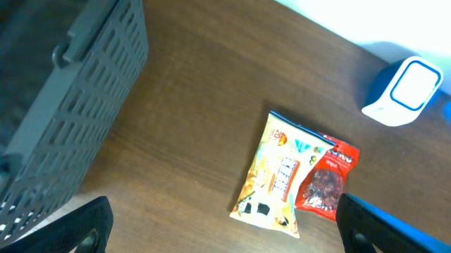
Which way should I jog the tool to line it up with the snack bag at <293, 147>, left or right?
right
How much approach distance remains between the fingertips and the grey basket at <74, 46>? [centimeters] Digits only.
14.2
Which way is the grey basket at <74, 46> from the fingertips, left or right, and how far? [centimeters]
13.6 to the left
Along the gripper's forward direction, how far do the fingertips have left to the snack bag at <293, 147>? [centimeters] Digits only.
30.2
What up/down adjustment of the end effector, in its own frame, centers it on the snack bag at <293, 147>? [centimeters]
15.3 down
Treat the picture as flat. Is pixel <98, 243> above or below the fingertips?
below
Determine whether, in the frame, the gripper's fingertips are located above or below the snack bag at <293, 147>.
below
